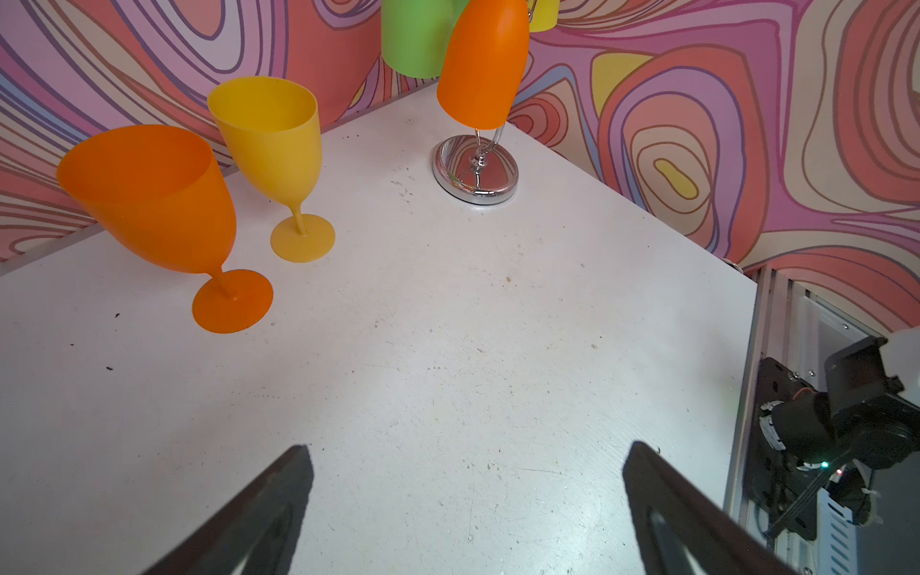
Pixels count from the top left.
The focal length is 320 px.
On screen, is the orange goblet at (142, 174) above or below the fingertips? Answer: above
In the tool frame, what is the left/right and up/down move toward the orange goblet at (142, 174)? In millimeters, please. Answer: 244 left and 46 up
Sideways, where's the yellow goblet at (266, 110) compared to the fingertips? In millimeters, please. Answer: 186 left
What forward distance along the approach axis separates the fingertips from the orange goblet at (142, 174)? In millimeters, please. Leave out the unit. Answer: 197
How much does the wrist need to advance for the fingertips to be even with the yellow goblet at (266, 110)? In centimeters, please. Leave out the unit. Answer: 28.8
